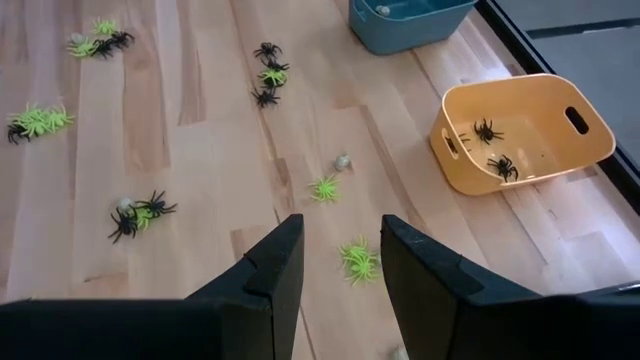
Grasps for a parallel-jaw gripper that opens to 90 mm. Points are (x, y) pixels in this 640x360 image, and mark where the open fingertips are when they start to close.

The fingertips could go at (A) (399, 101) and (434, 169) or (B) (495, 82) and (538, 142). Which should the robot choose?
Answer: B

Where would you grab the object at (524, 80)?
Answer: [[418, 156], [475, 156]]

